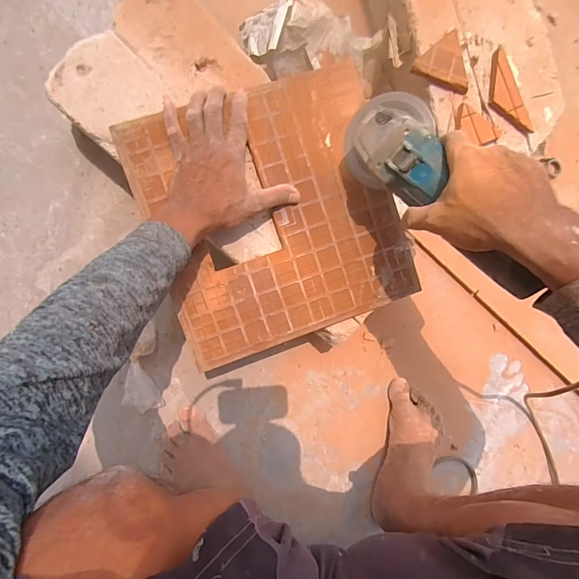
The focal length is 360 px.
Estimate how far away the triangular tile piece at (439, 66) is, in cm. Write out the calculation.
Endpoints: (454, 29), (454, 92)
Real span ≈ 8.1 cm
Span in pixels = 92 − 29 = 63 px
Depth = focal length × real span ÷ span in pixels = 360 × 8.1 ÷ 63 = 46.3 cm
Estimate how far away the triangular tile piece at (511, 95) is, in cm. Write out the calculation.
Endpoints: (499, 46), (530, 133)
Real span ≈ 12.3 cm
Span in pixels = √((530 − 499)² + (133 − 46)²) = 92 px
Depth = focal length × real span ÷ span in pixels = 360 × 12.3 ÷ 92 = 48.1 cm
